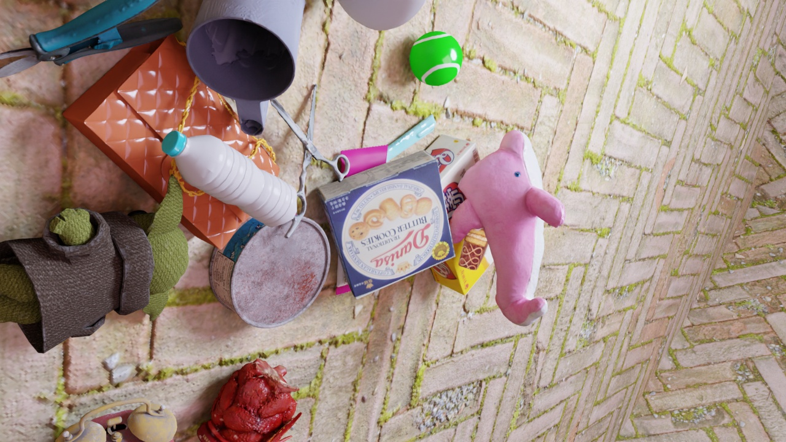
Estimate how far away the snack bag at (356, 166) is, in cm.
71.9
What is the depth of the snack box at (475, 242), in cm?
83.7
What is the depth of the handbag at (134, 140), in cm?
50.5
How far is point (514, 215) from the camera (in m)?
0.70
